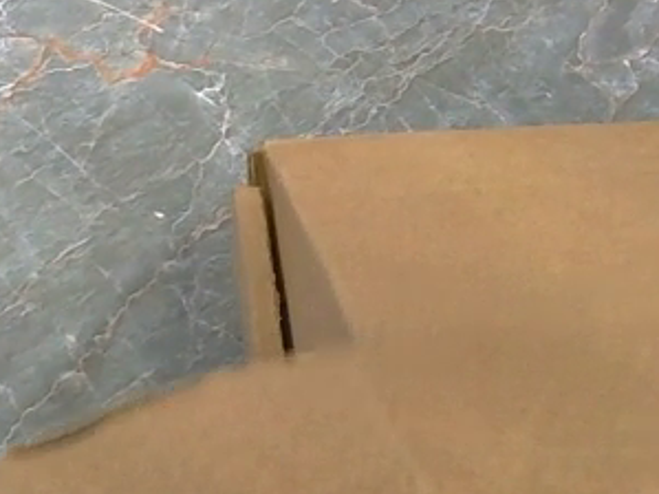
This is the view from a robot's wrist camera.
How far is the point at (225, 109) from me, looking through this camera, in cm? No need to be exact. Number only.

24

camera to the point at (173, 181) distance pls
I need it in cm. No need to be exact. Number only.

23

From the camera's point of view, which is nearer: the point at (102, 219) or the point at (289, 7)?

point at (102, 219)

The point at (27, 58) — depth, in cm? No need to be exact. Number only.

24

